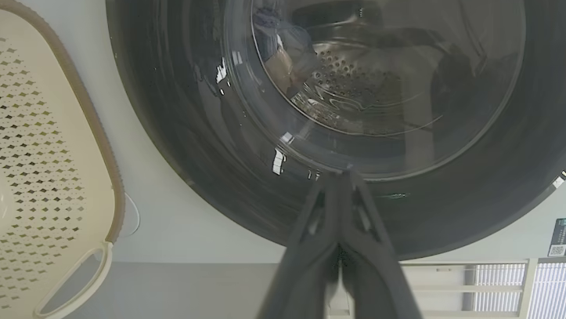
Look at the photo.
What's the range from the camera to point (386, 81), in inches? 15.4 in
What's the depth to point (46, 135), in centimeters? 51.0 cm
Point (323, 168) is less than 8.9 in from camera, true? no
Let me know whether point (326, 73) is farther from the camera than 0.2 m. yes
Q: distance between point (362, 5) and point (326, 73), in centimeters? 8.0 cm
